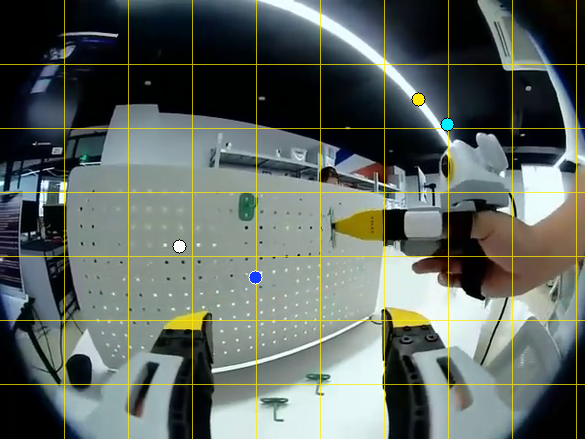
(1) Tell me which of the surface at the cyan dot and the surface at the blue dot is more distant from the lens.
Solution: surface at the cyan dot
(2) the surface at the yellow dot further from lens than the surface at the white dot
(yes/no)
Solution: Yes
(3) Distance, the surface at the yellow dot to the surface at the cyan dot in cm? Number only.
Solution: 149.7
